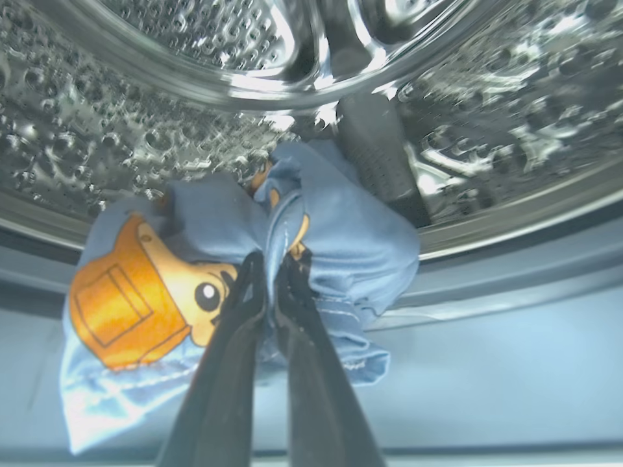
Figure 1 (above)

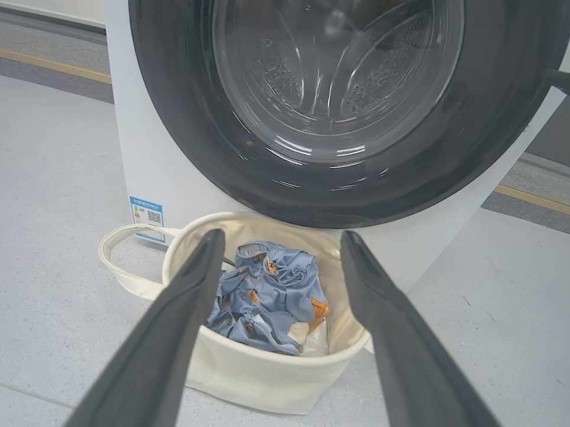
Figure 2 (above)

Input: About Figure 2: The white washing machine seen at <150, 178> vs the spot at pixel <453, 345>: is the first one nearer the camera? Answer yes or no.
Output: Yes
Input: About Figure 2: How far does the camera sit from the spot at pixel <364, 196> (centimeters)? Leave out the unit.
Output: 44.8
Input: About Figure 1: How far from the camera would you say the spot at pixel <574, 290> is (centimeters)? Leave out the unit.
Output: 13.9
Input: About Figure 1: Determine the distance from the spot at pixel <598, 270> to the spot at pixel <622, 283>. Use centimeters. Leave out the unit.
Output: 0.9
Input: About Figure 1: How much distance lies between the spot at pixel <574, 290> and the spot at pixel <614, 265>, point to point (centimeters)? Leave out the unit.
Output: 1.7
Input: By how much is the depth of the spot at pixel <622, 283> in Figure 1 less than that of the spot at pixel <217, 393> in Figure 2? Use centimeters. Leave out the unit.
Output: 30.6
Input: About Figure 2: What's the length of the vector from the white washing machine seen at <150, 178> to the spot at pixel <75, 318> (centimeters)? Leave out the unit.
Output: 28.6
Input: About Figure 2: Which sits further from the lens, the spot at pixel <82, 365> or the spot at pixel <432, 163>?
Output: spot at pixel <82, 365>
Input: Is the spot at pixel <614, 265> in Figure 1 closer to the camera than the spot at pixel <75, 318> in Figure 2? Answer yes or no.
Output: Yes
